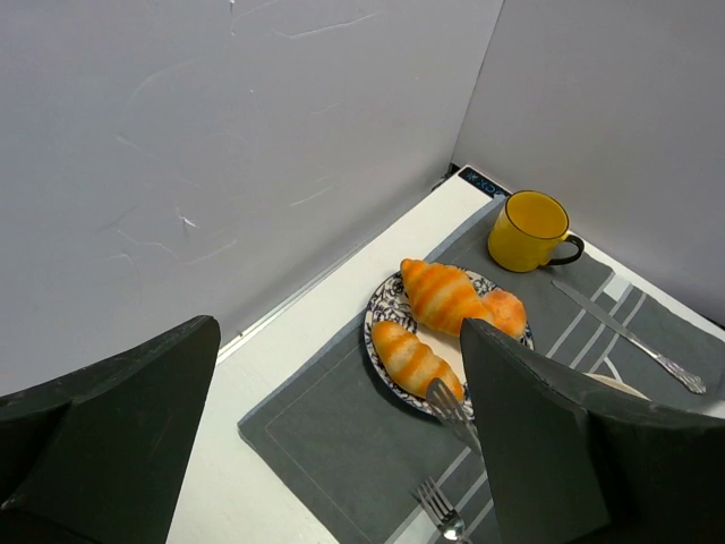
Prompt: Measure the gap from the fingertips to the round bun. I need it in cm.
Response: About 44.3 cm.

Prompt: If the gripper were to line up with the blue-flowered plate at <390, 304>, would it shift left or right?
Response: Right.

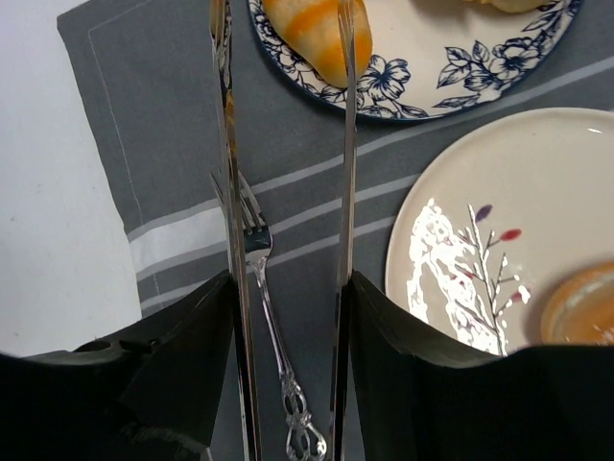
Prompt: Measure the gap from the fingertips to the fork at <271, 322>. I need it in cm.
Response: About 10.7 cm.

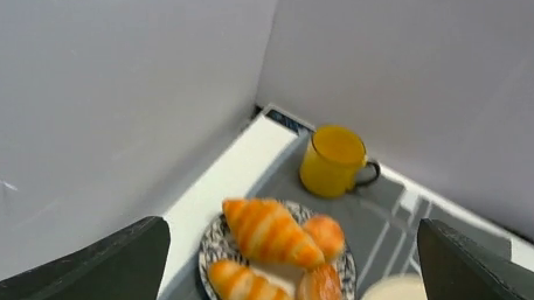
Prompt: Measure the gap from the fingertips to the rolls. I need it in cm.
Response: About 41.9 cm.

